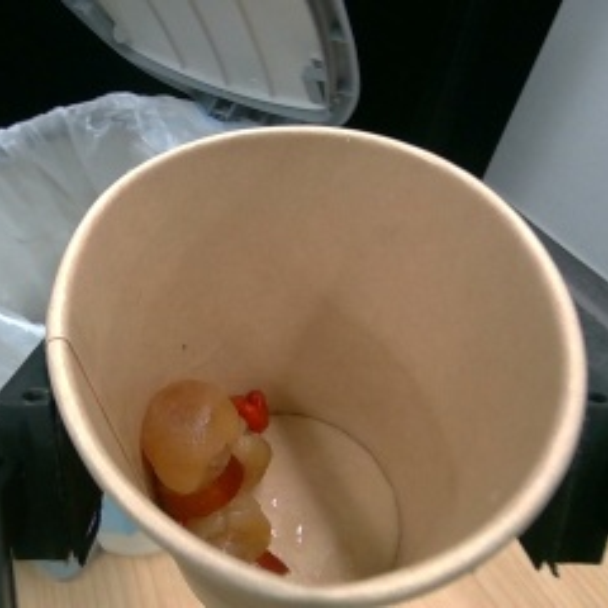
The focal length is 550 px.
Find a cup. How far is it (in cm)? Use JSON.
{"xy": [409, 292], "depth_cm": 11.1}
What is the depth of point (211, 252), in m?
0.118
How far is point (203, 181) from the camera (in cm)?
9.9
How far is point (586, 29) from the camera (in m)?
1.350
